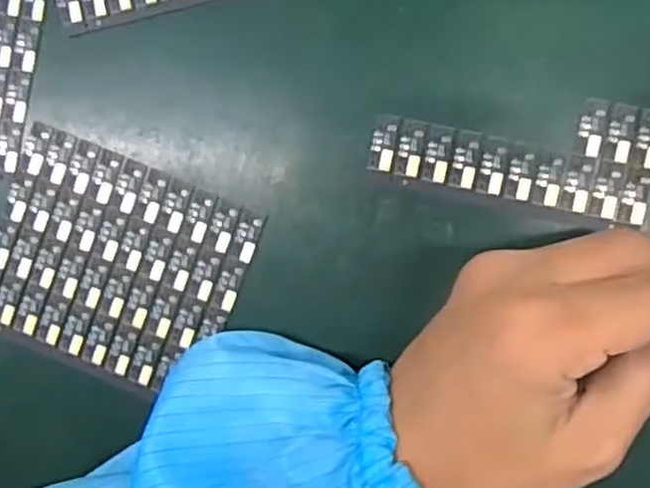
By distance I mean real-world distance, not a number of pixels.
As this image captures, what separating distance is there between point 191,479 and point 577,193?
0.165m

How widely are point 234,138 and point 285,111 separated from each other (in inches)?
0.89

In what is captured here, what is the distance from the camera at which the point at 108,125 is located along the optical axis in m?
0.291

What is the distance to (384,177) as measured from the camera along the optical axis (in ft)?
0.888

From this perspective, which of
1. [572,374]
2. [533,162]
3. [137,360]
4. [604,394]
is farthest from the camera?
[137,360]

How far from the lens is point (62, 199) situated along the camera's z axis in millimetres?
293

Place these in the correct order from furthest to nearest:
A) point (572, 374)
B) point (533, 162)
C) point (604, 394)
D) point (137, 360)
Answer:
point (137, 360), point (533, 162), point (604, 394), point (572, 374)

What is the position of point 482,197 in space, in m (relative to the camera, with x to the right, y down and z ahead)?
(0.058, -0.017, 0.266)

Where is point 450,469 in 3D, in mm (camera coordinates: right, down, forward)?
(37, 67, 215)

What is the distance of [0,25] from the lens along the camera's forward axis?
294 mm

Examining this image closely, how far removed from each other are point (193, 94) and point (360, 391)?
13.2cm

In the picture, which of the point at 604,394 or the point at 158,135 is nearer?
the point at 604,394

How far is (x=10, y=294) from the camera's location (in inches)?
11.74

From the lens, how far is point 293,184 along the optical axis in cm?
27.9

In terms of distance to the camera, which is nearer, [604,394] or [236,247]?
[604,394]

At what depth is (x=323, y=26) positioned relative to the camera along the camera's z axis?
273 mm

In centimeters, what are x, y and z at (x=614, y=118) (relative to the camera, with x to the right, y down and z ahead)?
(10.4, -4.5, 25.7)

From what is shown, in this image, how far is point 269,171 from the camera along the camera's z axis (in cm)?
28.0

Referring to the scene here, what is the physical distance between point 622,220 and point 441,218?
0.212ft

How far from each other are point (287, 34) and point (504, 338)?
0.476 ft

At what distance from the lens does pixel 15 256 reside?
0.297m

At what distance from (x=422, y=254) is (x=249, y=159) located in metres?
0.076

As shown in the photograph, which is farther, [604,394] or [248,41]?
[248,41]
